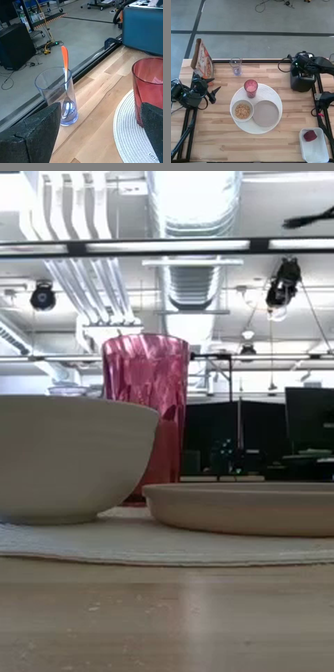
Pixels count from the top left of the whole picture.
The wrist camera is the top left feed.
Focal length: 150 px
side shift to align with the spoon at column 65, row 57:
left 62 mm
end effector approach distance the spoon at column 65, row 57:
238 mm
